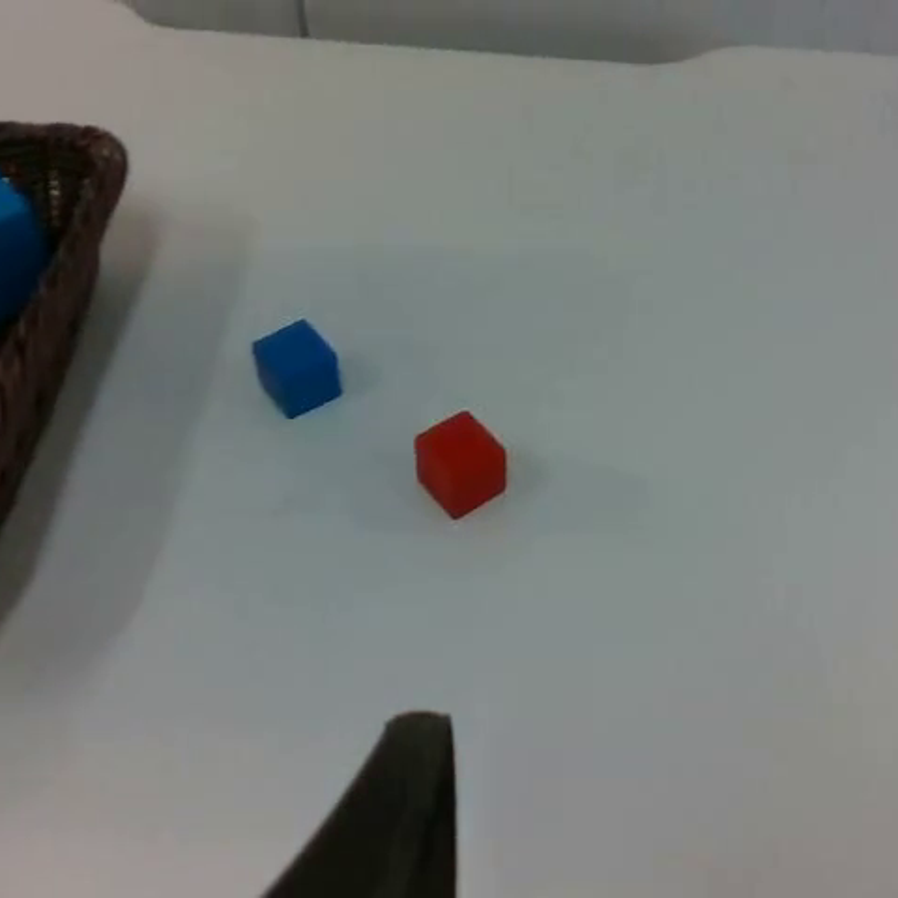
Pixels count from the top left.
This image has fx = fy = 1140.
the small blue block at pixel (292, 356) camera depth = 0.518 m.
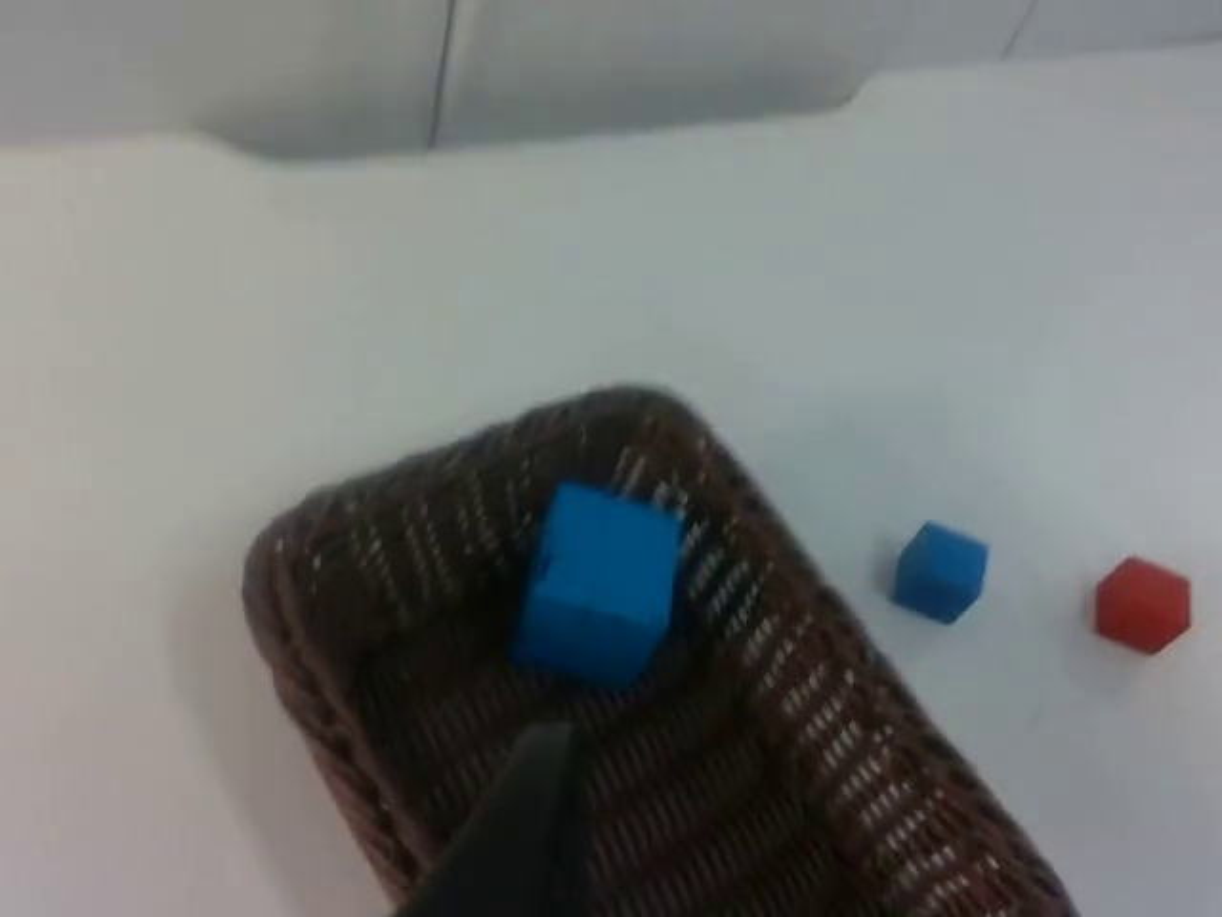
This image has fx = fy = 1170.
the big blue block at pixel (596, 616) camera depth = 0.409 m.
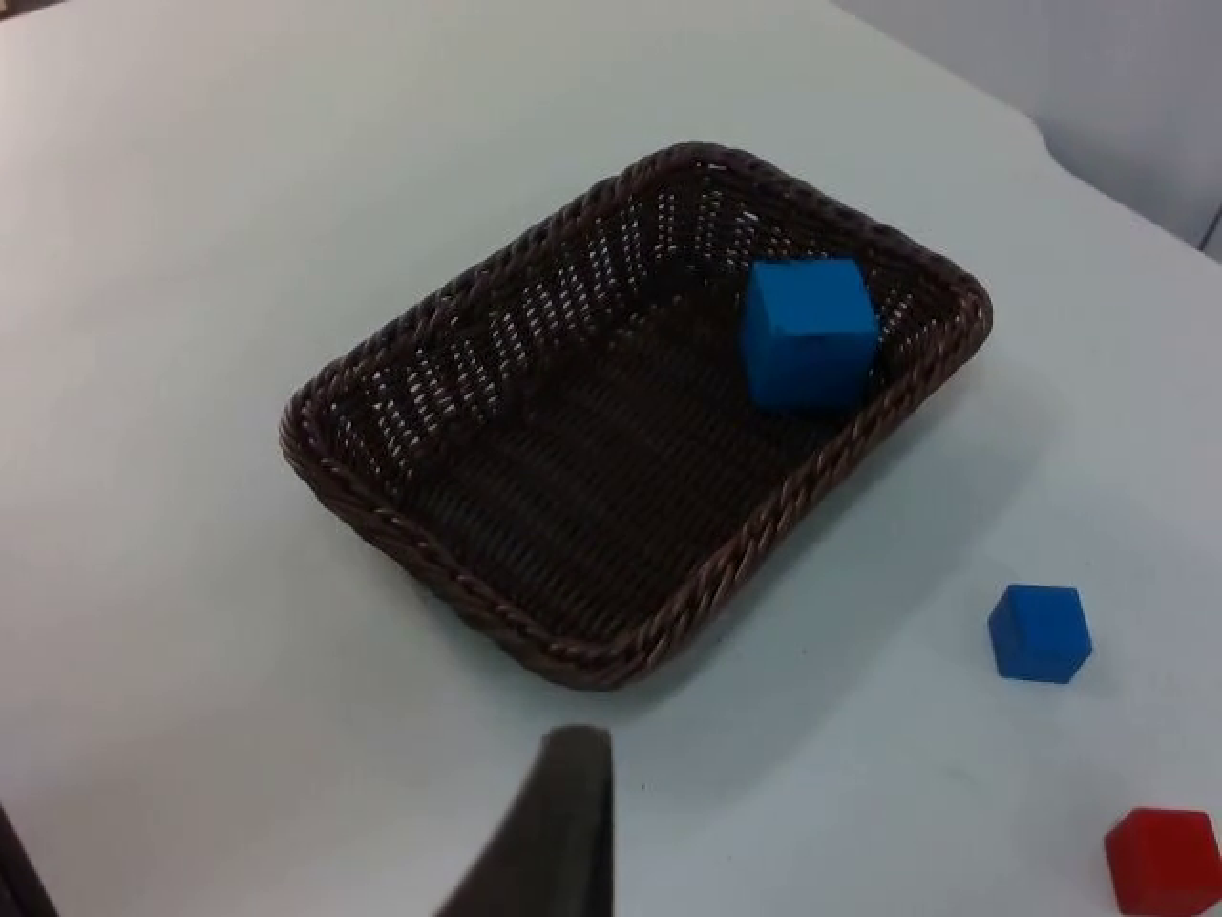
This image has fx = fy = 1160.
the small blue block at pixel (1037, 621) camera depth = 0.473 m.
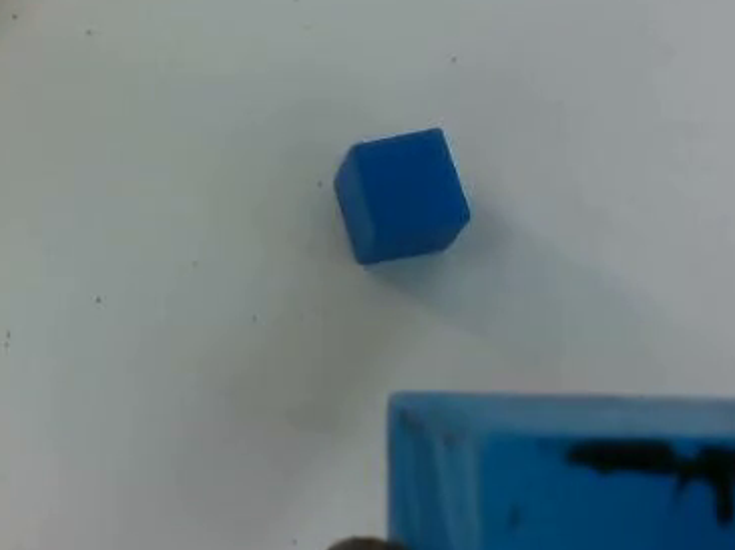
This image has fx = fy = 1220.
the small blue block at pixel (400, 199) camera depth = 0.354 m.
